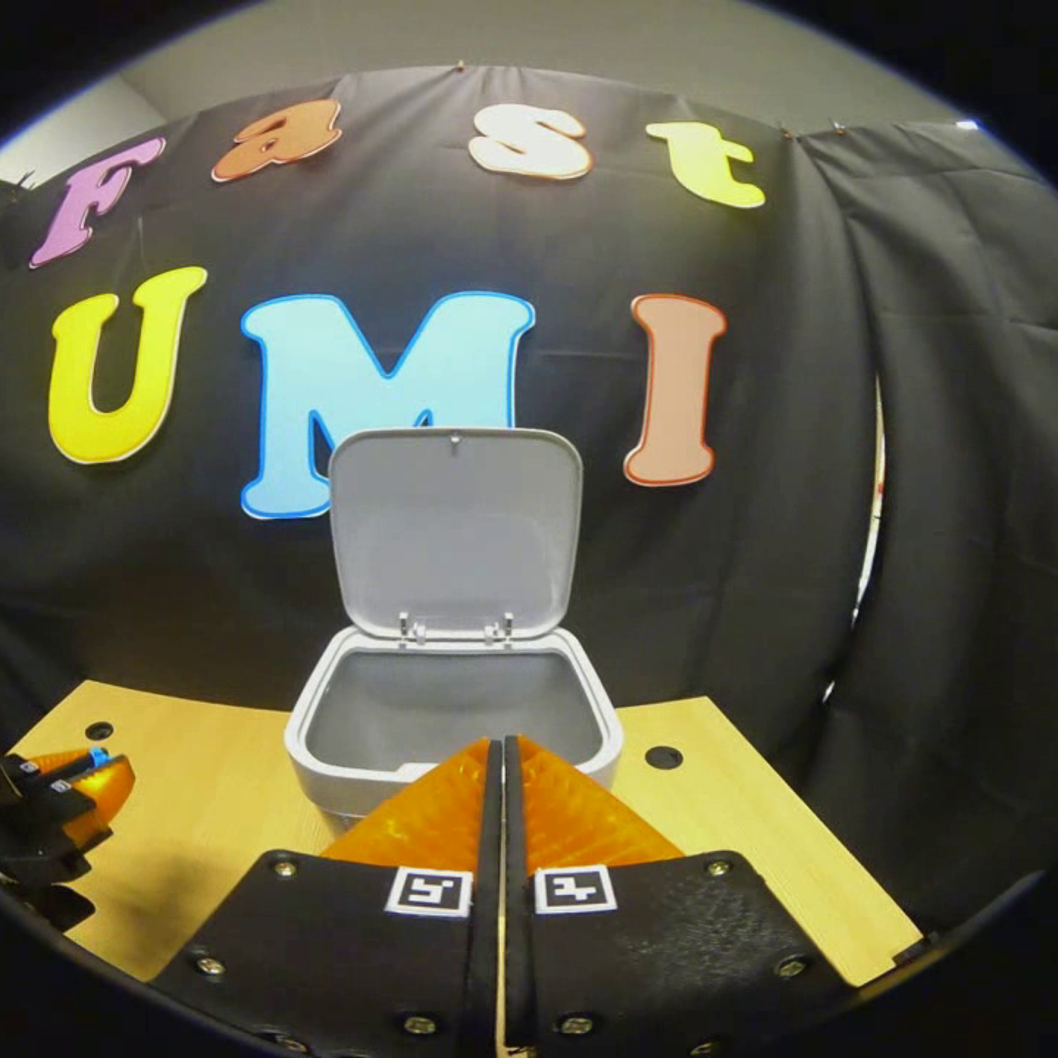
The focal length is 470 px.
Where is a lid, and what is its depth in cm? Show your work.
Location: (456, 497)
Edge pixels: (332, 533), (576, 533)
Size in the image = 576 - 332 = 244 px
Physical size ~ 19.0 cm
Distance from the camera = focal length * physical size / size in the image = 470 * 19.0 / 244 = 36.6 cm
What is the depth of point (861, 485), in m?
0.558
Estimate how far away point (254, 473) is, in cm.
50.9
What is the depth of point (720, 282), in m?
0.527
